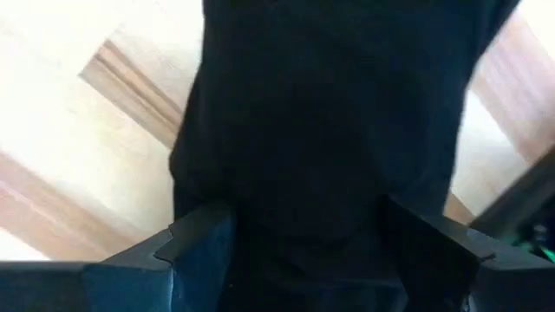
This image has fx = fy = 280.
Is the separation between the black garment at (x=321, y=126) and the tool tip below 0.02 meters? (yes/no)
no

